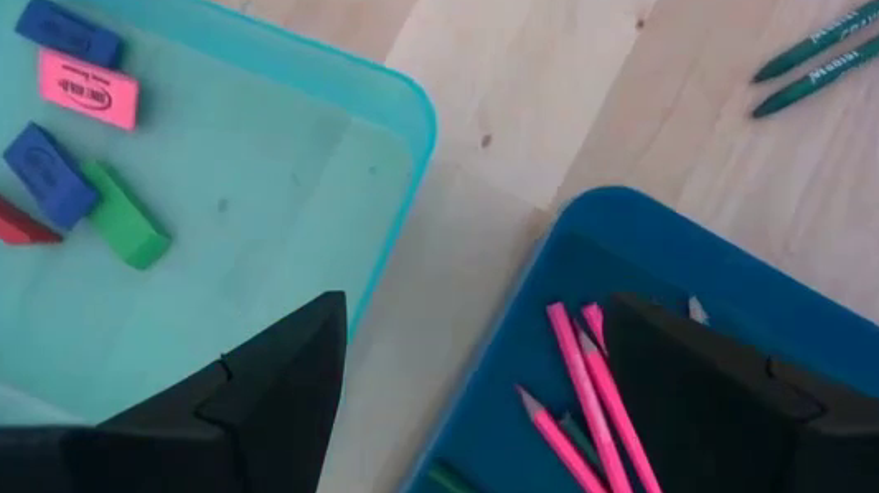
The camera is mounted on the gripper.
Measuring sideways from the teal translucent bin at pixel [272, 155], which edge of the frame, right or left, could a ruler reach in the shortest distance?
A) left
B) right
A) left
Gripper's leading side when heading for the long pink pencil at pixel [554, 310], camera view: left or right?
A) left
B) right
B) right
